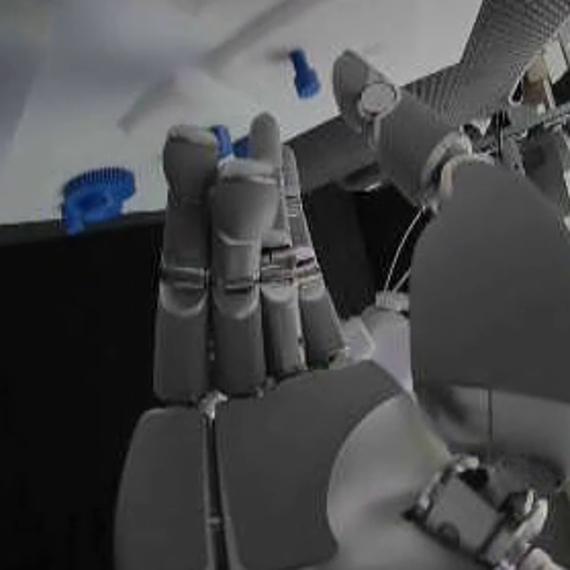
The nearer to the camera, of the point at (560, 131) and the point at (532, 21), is the point at (532, 21).
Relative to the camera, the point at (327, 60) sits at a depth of 14 centimetres.
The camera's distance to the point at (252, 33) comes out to 10 centimetres.
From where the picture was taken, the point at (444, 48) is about 15 centimetres away.
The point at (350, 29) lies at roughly 11 centimetres from the camera.
